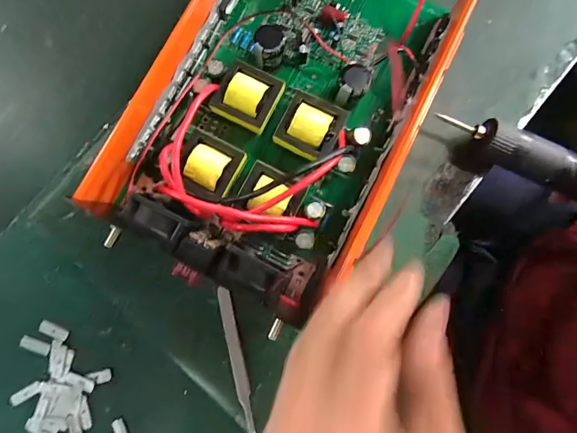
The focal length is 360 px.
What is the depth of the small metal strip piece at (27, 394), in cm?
29.3
